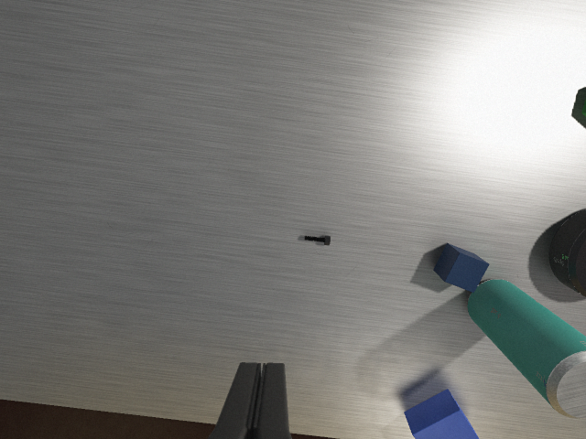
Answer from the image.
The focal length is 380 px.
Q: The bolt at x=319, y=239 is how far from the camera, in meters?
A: Estimated at 0.368 m.
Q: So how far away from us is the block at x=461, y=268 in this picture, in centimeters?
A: It's about 34.8 cm away.
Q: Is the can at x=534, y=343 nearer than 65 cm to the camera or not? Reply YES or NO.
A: YES.
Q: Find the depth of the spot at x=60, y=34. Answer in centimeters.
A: Roughly 33.4 cm from the viewpoint.
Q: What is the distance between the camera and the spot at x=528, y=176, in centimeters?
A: Depth: 35.9 cm.
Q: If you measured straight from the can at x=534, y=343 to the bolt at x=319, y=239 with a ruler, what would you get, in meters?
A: approx 0.189 m
